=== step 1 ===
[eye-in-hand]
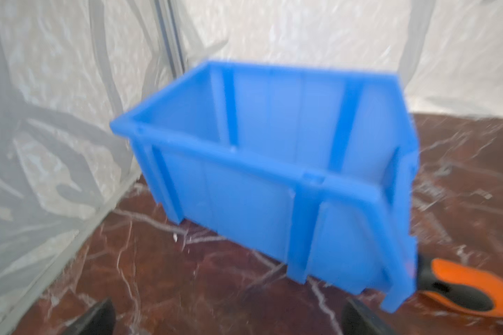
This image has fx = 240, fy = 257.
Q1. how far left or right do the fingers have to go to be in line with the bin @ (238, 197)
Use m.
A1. 0.010m right

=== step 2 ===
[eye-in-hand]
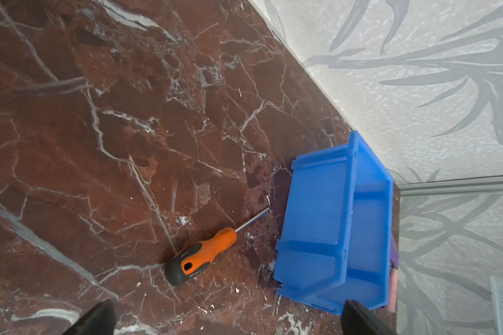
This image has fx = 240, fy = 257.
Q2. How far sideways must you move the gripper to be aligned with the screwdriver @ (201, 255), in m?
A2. 0.027m left

